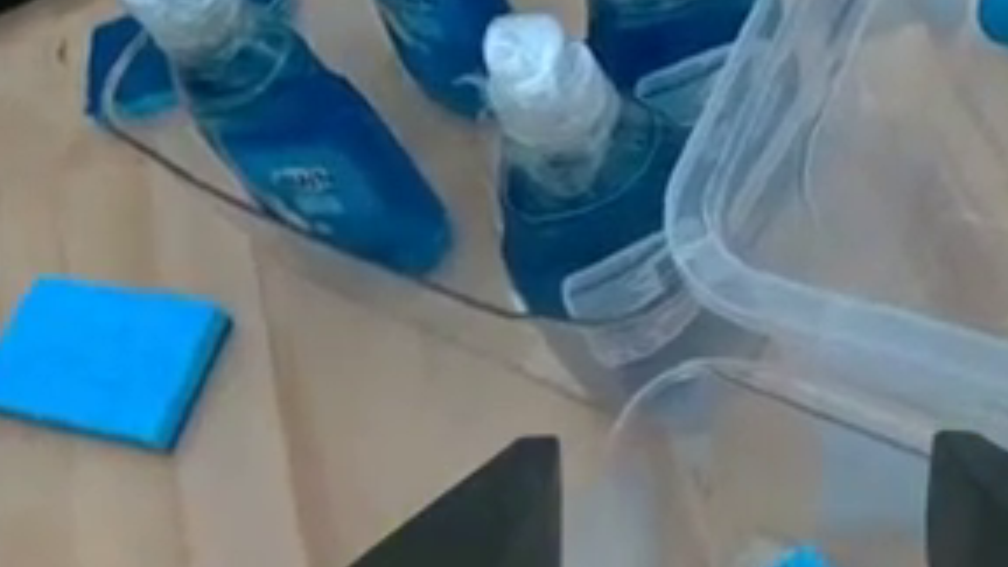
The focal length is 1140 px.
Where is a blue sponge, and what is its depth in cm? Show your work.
Pixel: (99, 362)
Opposite edges: (81, 433), (115, 290)
Span in the image = sqrt((115 - 81)^2 + (433 - 290)^2) = 147 px
True span: about 6.5 cm
Depth = focal length * true span / span in the image = 1140 * 6.5 / 147 = 50.4 cm
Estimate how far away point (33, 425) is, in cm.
49.1
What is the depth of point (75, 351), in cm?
48.7
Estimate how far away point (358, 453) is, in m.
0.445
